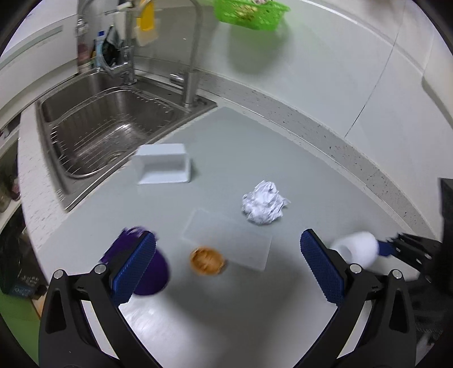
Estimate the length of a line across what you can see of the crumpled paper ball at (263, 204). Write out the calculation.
Physical size ≈ 5.0 cm
Edge pixels: (247, 217), (279, 193)
Size in pixels = √((279 − 247)² + (217 − 193)²) = 40 px
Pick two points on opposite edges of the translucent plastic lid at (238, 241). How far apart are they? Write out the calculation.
Physical size ≈ 11.2 cm
Edge pixels: (188, 219), (268, 254)
Size in pixels = √((268 − 188)² + (254 − 219)²) = 87 px
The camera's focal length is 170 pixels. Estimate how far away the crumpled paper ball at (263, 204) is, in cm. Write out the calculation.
Distance from the camera = focal length × physical size / size in pixels = 170 × 5.0 / 40 = 21.2 cm
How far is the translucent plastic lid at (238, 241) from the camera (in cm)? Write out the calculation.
Distance from the camera = focal length × physical size / size in pixels = 170 × 11.2 / 87 = 21.9 cm
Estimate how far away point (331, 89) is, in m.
0.28
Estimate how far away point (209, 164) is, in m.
0.28
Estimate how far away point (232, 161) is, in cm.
29.5
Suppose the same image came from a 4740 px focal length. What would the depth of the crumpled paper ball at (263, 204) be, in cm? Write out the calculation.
Distance from the camera = focal length × physical size / size in pixels = 4740 × 5.0 / 40 = 592.5 cm
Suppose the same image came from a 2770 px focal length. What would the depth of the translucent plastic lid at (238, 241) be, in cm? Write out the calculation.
Distance from the camera = focal length × physical size / size in pixels = 2770 × 11.2 / 87 = 356.6 cm
